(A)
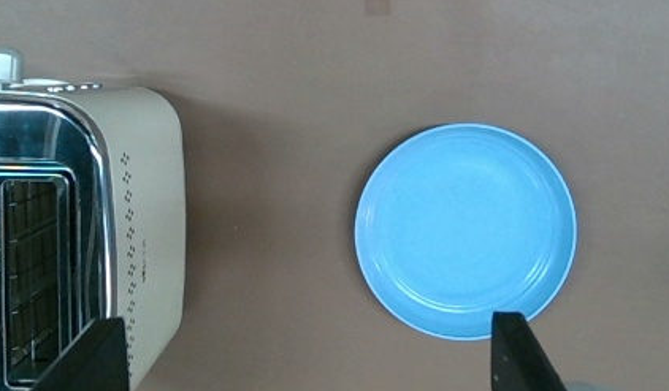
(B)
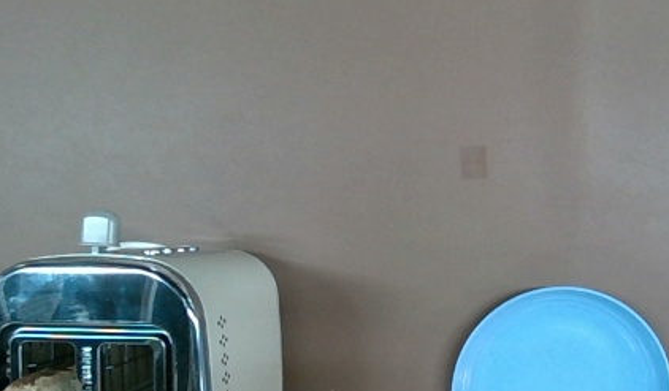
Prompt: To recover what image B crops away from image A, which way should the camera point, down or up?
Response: down

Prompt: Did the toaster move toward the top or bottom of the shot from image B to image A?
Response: top

